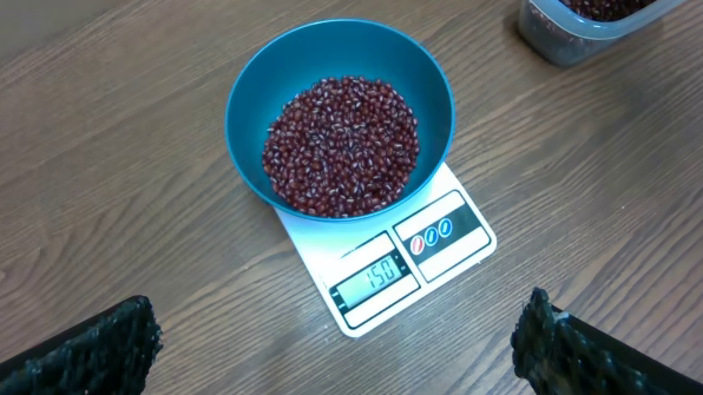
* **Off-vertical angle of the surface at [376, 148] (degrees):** 86
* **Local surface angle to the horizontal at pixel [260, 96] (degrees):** 74
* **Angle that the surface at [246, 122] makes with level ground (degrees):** 77
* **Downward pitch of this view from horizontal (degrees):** 71
